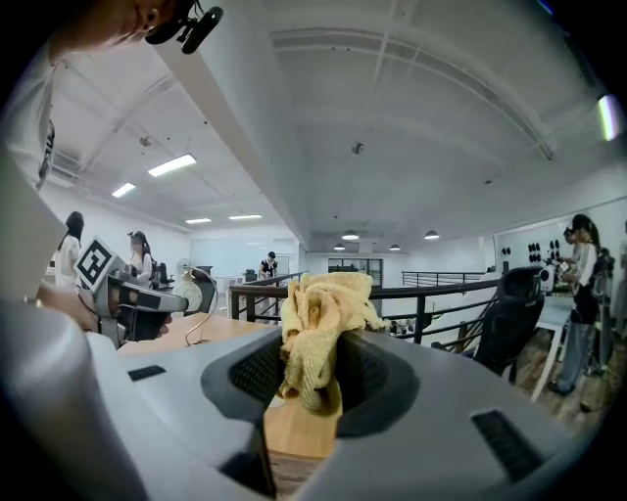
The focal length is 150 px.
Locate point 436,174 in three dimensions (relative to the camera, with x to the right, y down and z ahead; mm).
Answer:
(2994, -1938, 2735)

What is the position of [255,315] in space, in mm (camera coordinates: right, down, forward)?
(-459, 487, 1085)

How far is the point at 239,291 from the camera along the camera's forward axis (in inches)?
42.62

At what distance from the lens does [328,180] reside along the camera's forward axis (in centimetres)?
364.0

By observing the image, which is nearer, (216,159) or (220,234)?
(216,159)

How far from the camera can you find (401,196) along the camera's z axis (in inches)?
155.33

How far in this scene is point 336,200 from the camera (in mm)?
4596

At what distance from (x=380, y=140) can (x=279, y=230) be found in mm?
4483

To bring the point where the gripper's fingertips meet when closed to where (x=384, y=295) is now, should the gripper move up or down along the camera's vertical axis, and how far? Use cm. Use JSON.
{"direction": "down", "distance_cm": 25.5}

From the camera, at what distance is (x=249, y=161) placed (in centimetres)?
122.1

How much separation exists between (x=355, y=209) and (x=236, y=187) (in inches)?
156.84

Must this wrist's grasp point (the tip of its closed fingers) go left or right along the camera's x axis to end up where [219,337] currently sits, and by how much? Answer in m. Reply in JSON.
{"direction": "left", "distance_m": 0.531}

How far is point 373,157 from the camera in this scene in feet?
8.779

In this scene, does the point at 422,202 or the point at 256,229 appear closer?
the point at 422,202

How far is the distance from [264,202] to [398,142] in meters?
4.143

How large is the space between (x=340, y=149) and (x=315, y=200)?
2.193m

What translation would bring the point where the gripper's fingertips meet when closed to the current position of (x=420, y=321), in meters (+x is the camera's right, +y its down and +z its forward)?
(0.902, 0.507, 0.908)

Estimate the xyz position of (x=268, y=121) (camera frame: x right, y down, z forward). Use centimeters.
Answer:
(-46.4, -139.3, 121.8)

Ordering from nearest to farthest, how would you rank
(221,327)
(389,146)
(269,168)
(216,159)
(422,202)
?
(221,327) → (269,168) → (389,146) → (216,159) → (422,202)

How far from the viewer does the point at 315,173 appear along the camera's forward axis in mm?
3381

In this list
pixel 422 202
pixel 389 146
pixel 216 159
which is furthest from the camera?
pixel 422 202

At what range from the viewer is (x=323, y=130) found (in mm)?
2136

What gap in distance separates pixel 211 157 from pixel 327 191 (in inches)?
122.96

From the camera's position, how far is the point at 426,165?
257.5 centimetres

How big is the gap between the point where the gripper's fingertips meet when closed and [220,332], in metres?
0.971

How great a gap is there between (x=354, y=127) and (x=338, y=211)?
3.426m

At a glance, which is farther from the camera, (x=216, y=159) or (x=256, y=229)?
(x=256, y=229)
